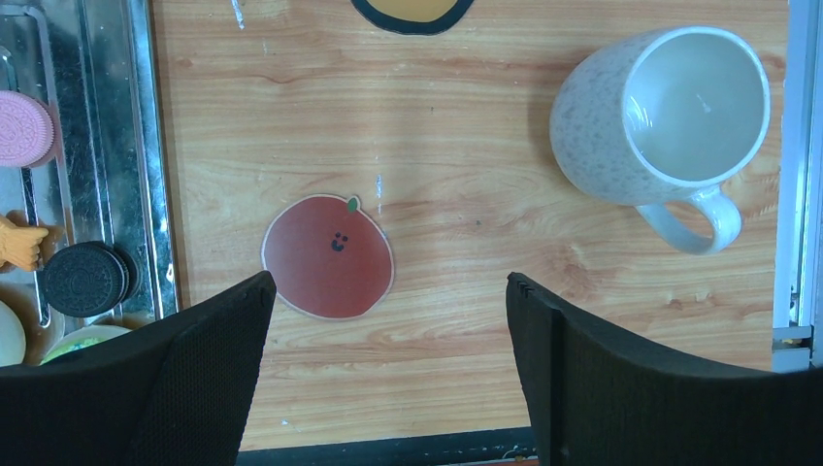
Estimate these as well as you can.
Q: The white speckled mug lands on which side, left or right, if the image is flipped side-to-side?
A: Left.
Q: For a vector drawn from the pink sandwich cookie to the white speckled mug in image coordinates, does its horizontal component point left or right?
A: Right.
